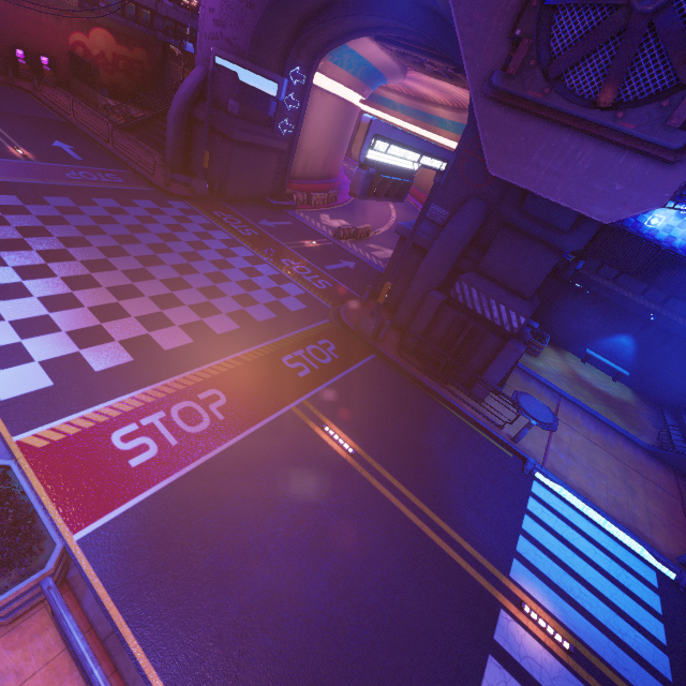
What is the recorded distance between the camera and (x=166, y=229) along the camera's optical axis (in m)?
16.2

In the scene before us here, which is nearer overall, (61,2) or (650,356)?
(650,356)

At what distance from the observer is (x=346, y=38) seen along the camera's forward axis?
19938 millimetres

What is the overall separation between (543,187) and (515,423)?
851cm

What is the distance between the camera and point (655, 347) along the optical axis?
18.9 m

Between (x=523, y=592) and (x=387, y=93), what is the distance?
205 ft

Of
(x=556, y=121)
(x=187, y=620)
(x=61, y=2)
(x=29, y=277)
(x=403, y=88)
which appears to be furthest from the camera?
(x=403, y=88)

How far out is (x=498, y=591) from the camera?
7.91 meters

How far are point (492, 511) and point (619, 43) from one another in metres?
11.2

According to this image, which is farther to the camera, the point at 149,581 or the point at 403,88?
the point at 403,88

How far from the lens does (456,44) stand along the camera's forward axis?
49.9 ft

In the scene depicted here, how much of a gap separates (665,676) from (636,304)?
17095mm

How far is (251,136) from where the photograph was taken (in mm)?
20781

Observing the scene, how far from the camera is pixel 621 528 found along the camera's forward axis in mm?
10633

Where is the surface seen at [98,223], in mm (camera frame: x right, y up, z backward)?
(-10399, 5074, -14562)

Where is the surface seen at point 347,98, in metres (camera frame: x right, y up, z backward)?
(0.41, 20.79, -29.11)

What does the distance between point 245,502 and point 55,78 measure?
40.7 meters

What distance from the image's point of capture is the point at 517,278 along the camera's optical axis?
1226 centimetres

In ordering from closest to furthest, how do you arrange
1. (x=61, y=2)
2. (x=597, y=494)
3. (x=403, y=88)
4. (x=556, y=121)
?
(x=556, y=121) < (x=597, y=494) < (x=61, y=2) < (x=403, y=88)

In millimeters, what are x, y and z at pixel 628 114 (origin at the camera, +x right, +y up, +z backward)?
(5641, 4519, -6773)

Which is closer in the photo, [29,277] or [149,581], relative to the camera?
[149,581]

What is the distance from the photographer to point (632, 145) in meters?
7.03

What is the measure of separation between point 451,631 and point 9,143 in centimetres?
2759
